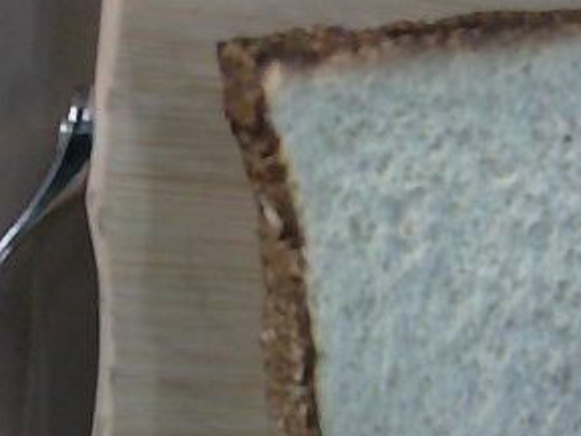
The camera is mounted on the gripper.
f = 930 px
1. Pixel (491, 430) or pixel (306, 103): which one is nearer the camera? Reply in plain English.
Looks like pixel (306, 103).
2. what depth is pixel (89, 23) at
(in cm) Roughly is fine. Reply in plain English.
It's about 15cm away.
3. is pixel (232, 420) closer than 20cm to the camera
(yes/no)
yes
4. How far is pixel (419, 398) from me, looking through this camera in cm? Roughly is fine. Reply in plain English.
Approximately 15cm.
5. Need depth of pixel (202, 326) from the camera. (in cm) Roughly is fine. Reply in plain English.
16cm from the camera.
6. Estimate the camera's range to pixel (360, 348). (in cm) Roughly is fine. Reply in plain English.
Its depth is about 15cm.
